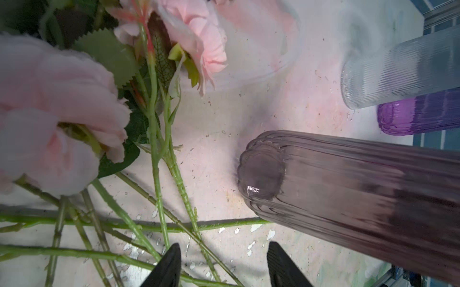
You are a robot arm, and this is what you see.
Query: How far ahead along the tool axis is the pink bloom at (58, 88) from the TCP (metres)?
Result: 0.010 m.
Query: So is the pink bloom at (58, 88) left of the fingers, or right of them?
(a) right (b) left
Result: (b)
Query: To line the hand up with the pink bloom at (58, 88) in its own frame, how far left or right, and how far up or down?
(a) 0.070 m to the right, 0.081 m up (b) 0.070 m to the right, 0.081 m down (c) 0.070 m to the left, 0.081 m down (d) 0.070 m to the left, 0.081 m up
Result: (d)
